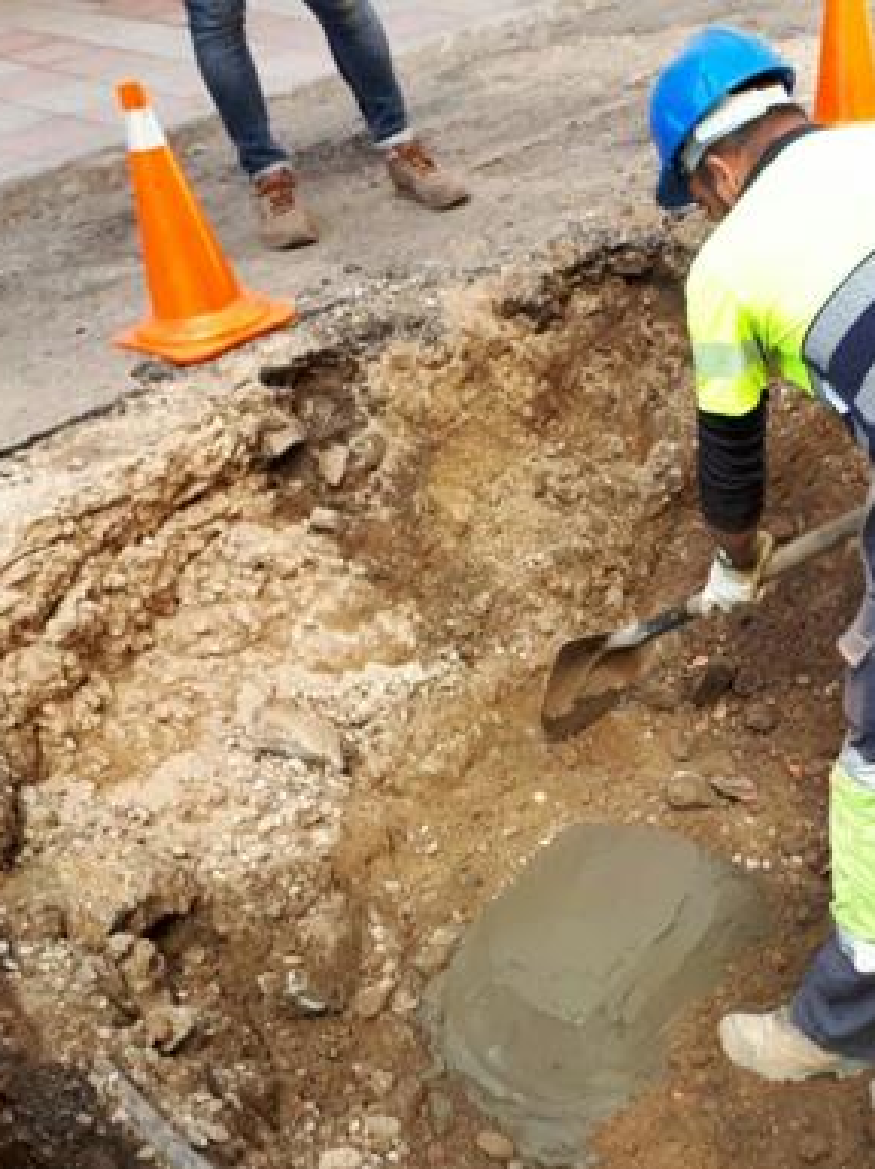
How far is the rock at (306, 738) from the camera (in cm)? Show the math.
Endpoints: (252, 726), (347, 753)
True size ≈ 23.8 cm
Size in pixels = √((347 − 252)² + (753 − 726)²) = 99 px
Focal length ≈ 1470 px
Distance = focal length × true size / size in pixels = 1470 × 23.8 / 99 = 353.4 cm
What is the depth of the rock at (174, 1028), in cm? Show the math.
Endpoints: (143, 1025), (199, 1025)
True size ≈ 11.1 cm
Size in pixels = 199 − 143 = 56 px
Distance = focal length × true size / size in pixels = 1470 × 11.1 / 56 = 291.4 cm
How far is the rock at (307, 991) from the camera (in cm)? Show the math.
Endpoints: (287, 969), (331, 1014)
True size ≈ 13.7 cm
Size in pixels = √((331 − 287)² + (1014 − 969)²) = 63 px
Distance = focal length × true size / size in pixels = 1470 × 13.7 / 63 = 319.7 cm
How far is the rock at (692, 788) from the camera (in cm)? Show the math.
Endpoints: (664, 796), (720, 796)
True size ≈ 14.2 cm
Size in pixels = 720 − 664 = 56 px
Distance = focal length × true size / size in pixels = 1470 × 14.2 / 56 = 372.8 cm
